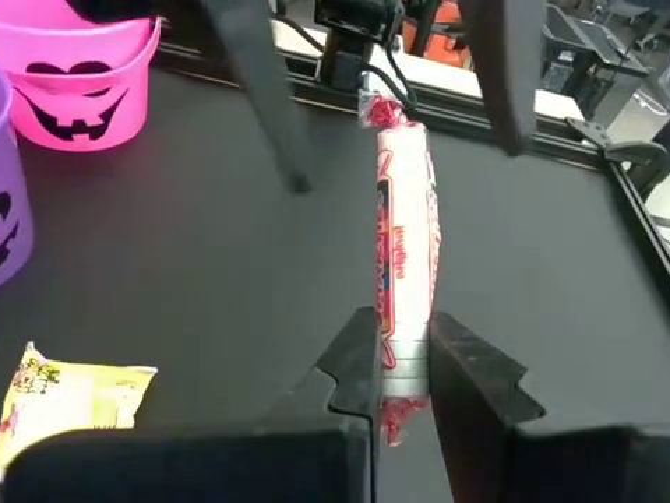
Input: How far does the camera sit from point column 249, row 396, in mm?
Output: approximately 302 millimetres
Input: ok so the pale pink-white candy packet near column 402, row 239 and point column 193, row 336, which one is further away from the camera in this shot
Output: point column 193, row 336
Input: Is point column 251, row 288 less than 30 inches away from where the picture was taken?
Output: yes
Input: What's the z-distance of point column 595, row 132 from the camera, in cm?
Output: approximately 60.6 centimetres
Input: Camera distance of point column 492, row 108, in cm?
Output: approximately 11.8 centimetres
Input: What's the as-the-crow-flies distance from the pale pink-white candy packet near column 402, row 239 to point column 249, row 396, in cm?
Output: approximately 23.2 centimetres
